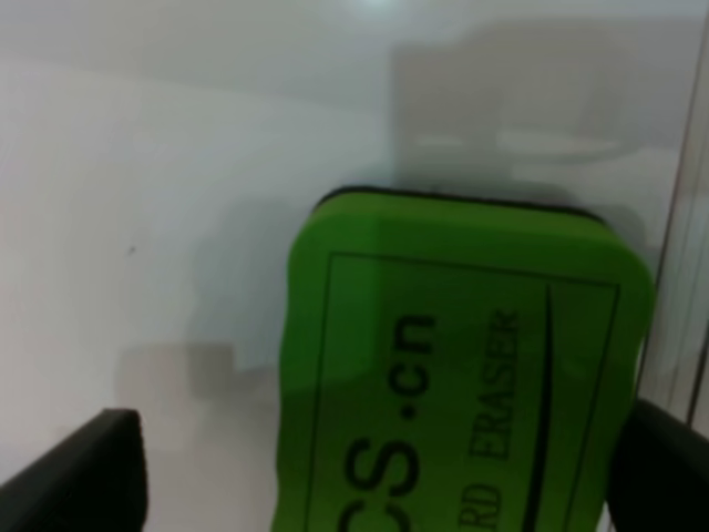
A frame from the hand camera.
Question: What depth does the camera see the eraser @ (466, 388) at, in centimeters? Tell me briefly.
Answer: Along the camera's viewing axis, the eraser @ (466, 388) is 11.9 centimeters out.

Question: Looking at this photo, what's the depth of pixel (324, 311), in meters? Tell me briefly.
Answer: Pixel (324, 311) sits 0.117 meters from the camera.

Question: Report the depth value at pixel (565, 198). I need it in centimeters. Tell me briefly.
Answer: Seen from the camera, pixel (565, 198) lies at a depth of 14.0 centimeters.

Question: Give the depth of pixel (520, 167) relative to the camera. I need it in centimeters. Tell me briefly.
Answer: The z-distance from the camera to pixel (520, 167) is 13.9 centimeters.

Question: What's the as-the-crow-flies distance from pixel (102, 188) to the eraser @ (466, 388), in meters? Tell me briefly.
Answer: The straight-line distance between pixel (102, 188) and the eraser @ (466, 388) is 0.093 meters.

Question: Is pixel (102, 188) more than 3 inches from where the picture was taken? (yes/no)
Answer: yes

